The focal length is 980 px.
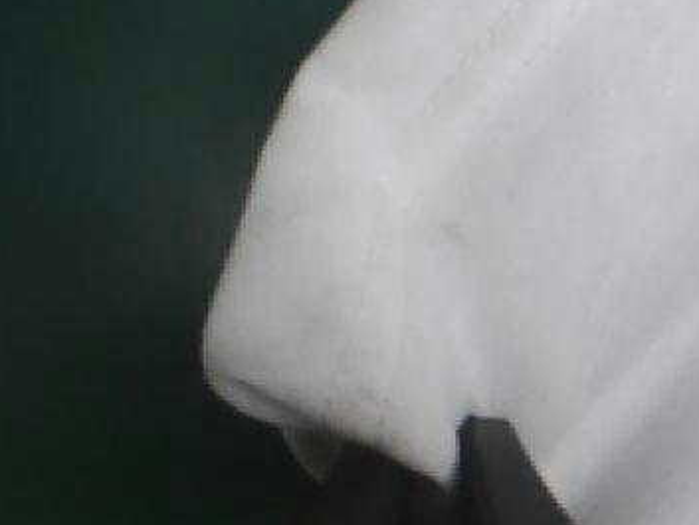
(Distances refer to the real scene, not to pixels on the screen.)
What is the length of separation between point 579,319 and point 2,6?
73 millimetres

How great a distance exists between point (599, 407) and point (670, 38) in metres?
0.042

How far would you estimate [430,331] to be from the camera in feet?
0.355

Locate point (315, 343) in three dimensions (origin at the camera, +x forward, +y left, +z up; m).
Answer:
(0.107, 0.004, -0.009)

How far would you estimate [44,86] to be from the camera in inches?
4.46

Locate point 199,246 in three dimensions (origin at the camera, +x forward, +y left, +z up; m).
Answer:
(0.115, 0.017, 0.002)

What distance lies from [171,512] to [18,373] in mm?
25

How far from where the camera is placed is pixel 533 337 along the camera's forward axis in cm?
10.9

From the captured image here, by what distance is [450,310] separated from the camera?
0.355ft

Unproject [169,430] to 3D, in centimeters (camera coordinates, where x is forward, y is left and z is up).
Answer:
(12.2, 2.2, -2.0)

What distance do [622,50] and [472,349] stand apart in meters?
0.037

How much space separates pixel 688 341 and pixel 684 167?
0.065ft

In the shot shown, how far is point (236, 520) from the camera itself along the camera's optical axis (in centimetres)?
12.5

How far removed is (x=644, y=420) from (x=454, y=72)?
0.148 ft

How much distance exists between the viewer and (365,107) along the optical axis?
104 millimetres

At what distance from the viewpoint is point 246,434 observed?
117 millimetres

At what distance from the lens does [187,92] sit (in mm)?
112

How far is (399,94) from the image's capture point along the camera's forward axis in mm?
104
